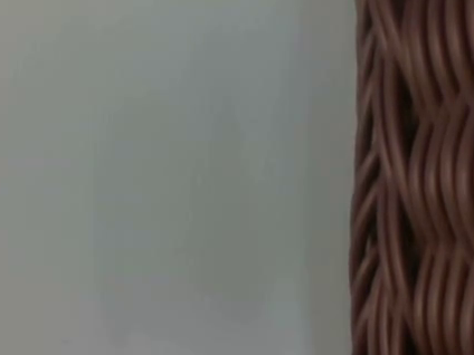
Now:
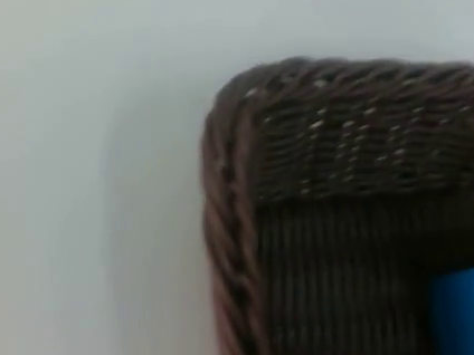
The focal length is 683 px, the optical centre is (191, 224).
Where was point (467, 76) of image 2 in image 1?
out of view
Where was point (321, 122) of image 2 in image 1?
out of view
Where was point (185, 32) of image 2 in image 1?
out of view
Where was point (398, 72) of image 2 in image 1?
out of view
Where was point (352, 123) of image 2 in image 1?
out of view
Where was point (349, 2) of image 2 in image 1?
out of view
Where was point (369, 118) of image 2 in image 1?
out of view
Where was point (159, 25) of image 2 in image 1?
out of view
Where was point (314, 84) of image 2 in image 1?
out of view
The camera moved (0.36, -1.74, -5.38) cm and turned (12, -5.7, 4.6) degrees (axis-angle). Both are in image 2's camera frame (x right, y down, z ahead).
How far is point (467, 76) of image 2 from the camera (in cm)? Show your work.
In image 1: out of view, so can't triangulate
Depth by eye ≈ 26.5 cm
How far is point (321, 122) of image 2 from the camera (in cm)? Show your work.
In image 1: out of view, so can't triangulate
Depth by eye ≈ 26.1 cm
